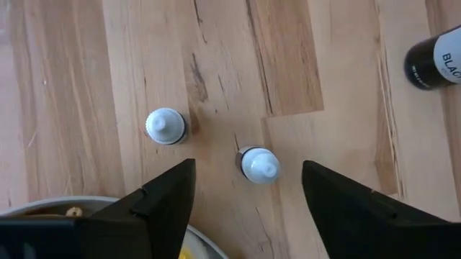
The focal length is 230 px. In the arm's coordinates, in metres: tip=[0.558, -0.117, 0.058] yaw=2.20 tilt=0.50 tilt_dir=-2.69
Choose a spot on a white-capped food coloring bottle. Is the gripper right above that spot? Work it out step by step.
White-capped food coloring bottle: at (257, 165)
Spot straight below the gripper: (253, 172)
Error right in the picture ≈ 0.000 m
Error up in the picture ≈ 0.004 m
Picture right, in the arm's axes = (cos(yaw), sin(yaw)) = (cos(2.20), sin(2.20)) = (-0.589, 0.808)
Picture up, in the arm's axes = (-sin(yaw), cos(yaw)) = (-0.808, -0.589)
Move = error right · picture right + error up · picture up = 0.000 · (-0.589, 0.808) + 0.004 · (-0.808, -0.589) = (-0.003, -0.002) m
New position = tip + move = (0.558, -0.117) + (-0.003, -0.002) = (0.555, -0.119) m
Distance to move = √((-0.003)² + (-0.002)²) = 0.004 m
Lined up (within 0.02 m)? 0.004 < 0.02, so yes
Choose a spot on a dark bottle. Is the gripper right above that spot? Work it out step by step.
Dark bottle: at (434, 59)
Spot straight below the gripper: (253, 172)
Error right in the picture ≈ 0.113 m
Error up in the picture ≈ 0.066 m
Picture right, in the arm's axes = (cos(yaw), sin(yaw)) = (cos(2.20), sin(2.20)) = (-0.589, 0.808)
Picture up, in the arm's axes = (-sin(yaw), cos(yaw)) = (-0.808, -0.589)
Move = error right · picture right + error up · picture up = 0.113 · (-0.589, 0.808) + 0.066 · (-0.808, -0.589) = (-0.120, 0.052) m
New position = tip + move = (0.558, -0.117) + (-0.120, 0.052) = (0.438, -0.065) m
Distance to move = √((-0.120)² + 0.052²) = 0.131 m
Lined up (within 0.02 m)? 0.131 ≥ 0.02, so no
